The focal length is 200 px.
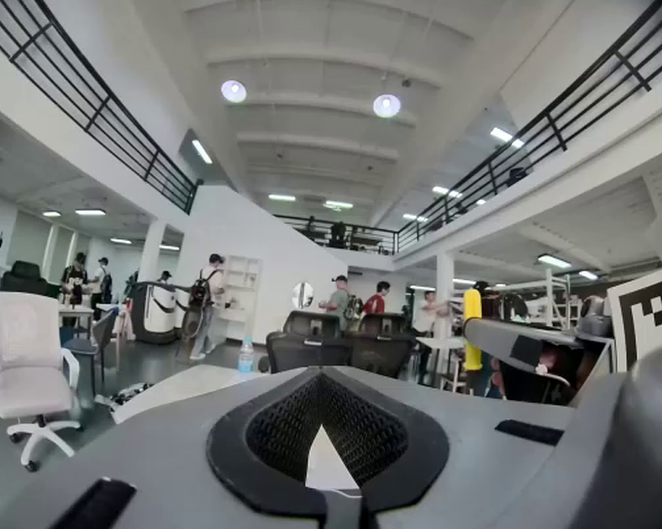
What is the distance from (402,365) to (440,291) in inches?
103.17

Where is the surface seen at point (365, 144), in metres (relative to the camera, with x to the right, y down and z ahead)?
(1.021, -3.488, 5.303)

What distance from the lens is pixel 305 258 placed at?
4.085 meters

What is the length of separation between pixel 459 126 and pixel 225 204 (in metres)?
5.185

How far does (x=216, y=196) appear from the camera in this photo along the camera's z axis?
13.245ft

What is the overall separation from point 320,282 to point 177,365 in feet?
9.425

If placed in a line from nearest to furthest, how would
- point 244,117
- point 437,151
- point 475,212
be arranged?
point 475,212, point 437,151, point 244,117

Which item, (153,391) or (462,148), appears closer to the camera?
(153,391)

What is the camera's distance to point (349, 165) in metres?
5.959

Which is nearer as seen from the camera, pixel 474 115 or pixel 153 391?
pixel 153 391

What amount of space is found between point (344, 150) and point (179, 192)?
4.477m

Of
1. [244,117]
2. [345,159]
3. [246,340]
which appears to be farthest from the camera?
[345,159]

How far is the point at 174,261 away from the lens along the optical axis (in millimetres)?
4503

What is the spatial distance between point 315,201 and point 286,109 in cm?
357.6

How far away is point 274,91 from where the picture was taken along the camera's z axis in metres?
3.772

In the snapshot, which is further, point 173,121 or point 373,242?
point 373,242

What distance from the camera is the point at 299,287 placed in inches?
154.83

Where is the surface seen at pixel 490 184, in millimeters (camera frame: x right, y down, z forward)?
(2809, -1410, 2913)

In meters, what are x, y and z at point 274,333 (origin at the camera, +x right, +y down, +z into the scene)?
(-0.312, 0.385, 1.043)

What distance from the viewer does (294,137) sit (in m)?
5.070

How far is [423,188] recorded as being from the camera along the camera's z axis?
19.285 ft

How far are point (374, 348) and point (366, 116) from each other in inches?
212.53

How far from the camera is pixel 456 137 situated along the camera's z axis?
11.026ft
